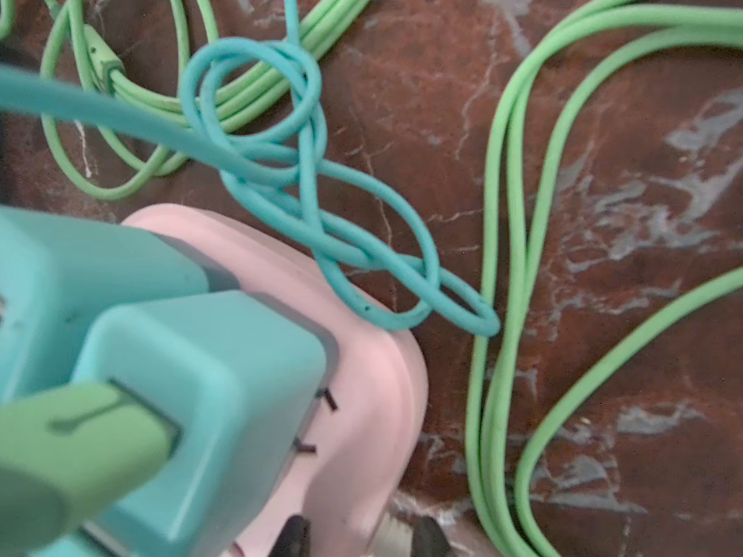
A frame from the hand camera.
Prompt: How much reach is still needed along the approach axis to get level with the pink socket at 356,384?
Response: 0.5 inches.

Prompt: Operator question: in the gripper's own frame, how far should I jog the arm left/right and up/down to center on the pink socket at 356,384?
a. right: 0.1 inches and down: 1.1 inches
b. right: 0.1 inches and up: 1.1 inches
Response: b

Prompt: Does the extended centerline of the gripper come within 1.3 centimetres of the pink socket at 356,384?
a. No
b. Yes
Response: a

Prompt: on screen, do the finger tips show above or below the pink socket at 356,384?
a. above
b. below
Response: b

